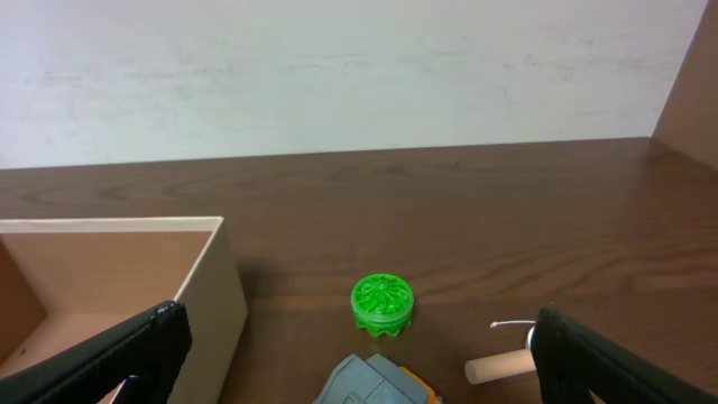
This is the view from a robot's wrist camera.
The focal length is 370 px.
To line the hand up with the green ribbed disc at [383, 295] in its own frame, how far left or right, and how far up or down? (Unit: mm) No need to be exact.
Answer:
21 millimeters to the right; 123 millimeters down.
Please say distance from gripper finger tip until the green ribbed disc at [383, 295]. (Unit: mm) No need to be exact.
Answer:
Around 208 millimeters.
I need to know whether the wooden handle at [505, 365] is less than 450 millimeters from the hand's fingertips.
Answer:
Yes.
